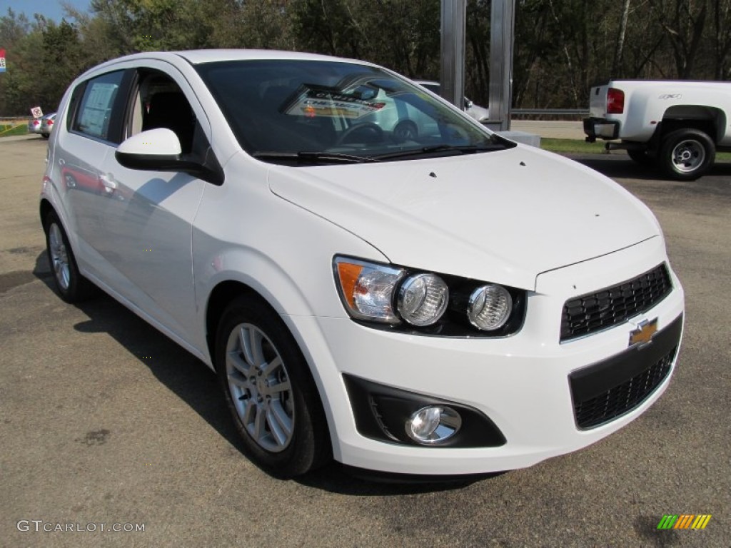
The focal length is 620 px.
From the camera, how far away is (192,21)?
144 ft

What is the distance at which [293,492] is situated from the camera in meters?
2.47

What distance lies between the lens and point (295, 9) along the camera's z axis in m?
35.8

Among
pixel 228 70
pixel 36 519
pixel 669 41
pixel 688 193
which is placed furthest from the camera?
pixel 669 41

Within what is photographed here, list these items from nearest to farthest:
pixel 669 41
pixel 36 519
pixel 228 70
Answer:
pixel 36 519, pixel 228 70, pixel 669 41

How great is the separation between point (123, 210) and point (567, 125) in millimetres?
21776

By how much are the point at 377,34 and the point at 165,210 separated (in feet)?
116

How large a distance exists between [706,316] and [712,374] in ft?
3.07

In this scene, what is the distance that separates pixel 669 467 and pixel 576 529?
24.1 inches

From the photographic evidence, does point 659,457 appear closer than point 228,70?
Yes

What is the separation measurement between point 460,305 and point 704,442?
58.0 inches

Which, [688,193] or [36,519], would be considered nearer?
[36,519]

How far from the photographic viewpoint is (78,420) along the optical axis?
306cm

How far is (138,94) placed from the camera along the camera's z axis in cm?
359

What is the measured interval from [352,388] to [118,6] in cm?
5603

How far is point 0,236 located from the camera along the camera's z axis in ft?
24.1

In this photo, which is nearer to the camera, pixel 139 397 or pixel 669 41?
pixel 139 397

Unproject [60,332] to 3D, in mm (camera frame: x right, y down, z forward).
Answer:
(-2076, 396, 4219)

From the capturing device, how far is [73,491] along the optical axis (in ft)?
8.27

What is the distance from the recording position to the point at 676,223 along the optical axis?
6836mm

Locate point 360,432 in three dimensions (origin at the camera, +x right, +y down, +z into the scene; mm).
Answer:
(-18, 543, 2121)

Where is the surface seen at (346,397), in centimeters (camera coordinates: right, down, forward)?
(-6, 42, 210)

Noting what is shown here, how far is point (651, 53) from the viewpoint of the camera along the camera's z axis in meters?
31.0
